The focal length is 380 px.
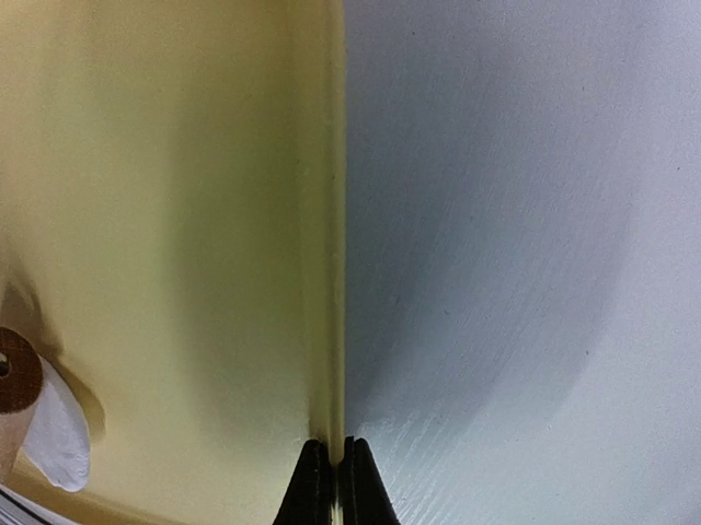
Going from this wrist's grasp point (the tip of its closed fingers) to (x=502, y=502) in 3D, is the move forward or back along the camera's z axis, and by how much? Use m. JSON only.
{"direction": "forward", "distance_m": 0.023}

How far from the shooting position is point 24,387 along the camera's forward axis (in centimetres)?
8.4

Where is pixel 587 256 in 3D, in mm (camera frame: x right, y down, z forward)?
(63, -2, 83)

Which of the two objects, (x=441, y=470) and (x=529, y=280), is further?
(x=441, y=470)

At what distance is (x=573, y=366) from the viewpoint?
9.4cm

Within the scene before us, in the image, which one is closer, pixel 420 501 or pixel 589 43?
pixel 589 43

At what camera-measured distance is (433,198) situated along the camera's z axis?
81 mm

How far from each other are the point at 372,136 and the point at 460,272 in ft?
0.12

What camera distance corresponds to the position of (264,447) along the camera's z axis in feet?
0.34

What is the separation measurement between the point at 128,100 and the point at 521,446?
0.15 metres

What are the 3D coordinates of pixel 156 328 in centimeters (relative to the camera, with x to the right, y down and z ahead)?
(-4.9, 1.7, 9.1)

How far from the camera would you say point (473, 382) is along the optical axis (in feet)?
0.32

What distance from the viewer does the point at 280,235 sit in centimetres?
8.0

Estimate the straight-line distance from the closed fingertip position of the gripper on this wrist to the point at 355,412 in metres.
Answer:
0.01

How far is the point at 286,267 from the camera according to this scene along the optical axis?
8.3 centimetres

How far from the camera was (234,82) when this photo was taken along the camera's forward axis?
7.0 cm

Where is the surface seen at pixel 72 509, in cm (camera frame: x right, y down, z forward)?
(-13.8, 12.6, 13.0)

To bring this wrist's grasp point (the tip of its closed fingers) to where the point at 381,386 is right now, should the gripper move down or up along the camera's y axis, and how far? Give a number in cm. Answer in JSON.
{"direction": "up", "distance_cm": 1.8}

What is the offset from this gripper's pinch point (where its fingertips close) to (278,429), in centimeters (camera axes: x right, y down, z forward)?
(-2.1, -0.4, 0.6)

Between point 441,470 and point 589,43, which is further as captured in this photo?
point 441,470

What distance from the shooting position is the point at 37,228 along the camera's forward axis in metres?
0.08

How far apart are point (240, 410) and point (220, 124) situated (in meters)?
0.07

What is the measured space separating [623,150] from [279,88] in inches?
3.28

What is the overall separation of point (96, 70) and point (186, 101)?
1.11 inches

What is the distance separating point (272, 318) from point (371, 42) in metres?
0.07
